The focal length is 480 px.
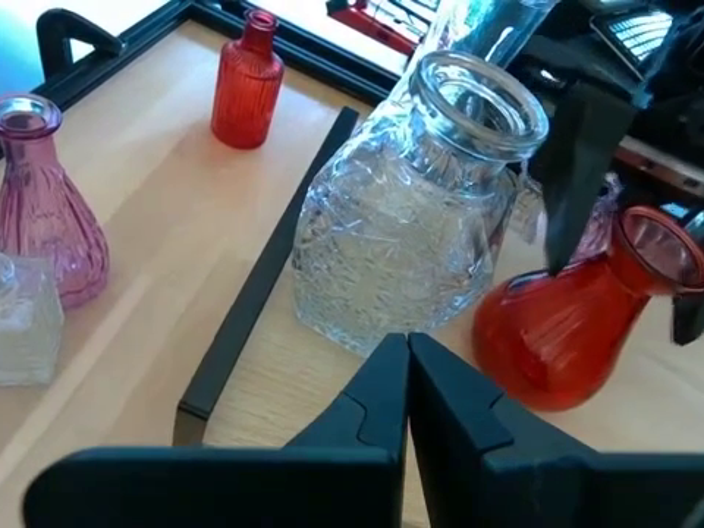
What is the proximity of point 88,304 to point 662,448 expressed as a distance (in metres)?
0.379

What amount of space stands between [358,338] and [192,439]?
81 millimetres

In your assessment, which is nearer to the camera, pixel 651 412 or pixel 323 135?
pixel 651 412

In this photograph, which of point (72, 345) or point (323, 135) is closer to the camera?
point (72, 345)

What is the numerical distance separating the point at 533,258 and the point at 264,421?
0.698 ft

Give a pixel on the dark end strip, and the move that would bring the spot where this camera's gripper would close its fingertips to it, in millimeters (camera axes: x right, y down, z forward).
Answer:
[242,311], offset (-54, -2, 74)

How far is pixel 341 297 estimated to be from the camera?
192 mm

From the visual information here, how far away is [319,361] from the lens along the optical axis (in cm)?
21.4

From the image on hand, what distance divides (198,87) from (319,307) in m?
0.422

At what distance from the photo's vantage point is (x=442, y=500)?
7.5 centimetres

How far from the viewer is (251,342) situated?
0.208 meters

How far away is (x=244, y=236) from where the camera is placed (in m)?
0.430

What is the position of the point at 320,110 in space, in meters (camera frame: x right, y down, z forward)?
(-0.039, -0.188, 0.586)

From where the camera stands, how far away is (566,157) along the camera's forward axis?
20.2 cm

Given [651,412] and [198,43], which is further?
[198,43]

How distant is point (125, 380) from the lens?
32.3 centimetres

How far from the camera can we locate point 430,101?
14.6 cm

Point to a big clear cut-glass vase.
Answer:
[408,220]

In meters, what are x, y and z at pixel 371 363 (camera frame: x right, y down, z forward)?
(0.004, 0.018, 0.087)
